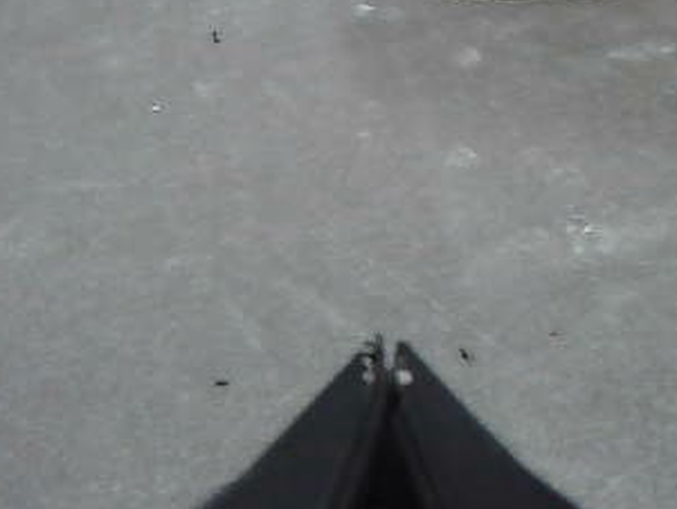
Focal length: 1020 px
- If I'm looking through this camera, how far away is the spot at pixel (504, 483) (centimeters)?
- 9.4 cm
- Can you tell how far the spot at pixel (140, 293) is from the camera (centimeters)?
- 34.6 cm
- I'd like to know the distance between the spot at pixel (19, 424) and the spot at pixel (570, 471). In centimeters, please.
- 15.6 cm
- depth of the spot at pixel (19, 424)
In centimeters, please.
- 30.5 cm
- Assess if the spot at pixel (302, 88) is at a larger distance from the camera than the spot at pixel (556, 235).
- yes
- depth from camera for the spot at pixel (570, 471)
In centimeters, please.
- 26.8 cm
